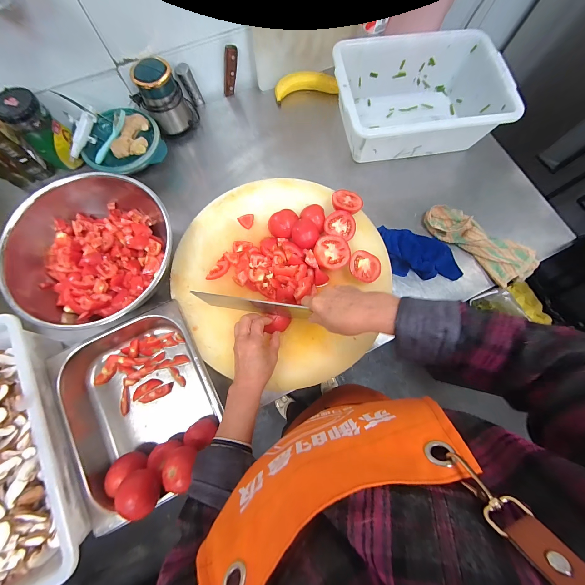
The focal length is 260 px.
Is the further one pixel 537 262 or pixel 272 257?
pixel 537 262

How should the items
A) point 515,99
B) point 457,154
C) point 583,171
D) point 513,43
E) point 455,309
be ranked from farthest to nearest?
point 513,43 > point 583,171 > point 457,154 > point 515,99 > point 455,309

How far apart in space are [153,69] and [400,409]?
0.81 metres

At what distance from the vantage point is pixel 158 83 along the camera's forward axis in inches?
22.89

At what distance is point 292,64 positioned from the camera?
69.8 cm

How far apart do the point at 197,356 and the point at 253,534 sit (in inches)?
13.21

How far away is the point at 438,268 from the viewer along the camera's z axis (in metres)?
0.59

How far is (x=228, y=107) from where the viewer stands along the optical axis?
728mm

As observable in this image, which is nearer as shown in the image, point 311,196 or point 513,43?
point 311,196

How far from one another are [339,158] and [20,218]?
71.8 cm

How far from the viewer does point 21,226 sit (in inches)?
19.54

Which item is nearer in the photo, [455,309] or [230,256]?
[455,309]

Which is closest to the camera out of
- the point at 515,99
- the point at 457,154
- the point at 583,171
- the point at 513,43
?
the point at 515,99

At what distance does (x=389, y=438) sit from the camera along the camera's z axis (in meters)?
0.23

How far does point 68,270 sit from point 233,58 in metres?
0.64

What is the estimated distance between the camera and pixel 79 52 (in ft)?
1.74

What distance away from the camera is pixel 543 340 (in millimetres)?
251

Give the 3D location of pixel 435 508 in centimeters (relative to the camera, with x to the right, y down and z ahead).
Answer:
(9.4, 14.1, 16.7)

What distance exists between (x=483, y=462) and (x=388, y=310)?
16.5 cm

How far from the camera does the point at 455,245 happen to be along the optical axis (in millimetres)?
613

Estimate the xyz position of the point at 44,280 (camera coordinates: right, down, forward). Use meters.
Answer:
(-0.535, -0.027, 0.553)

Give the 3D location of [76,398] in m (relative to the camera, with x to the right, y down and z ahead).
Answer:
(-0.426, 0.210, 0.507)

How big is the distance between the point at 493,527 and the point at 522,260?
638 millimetres
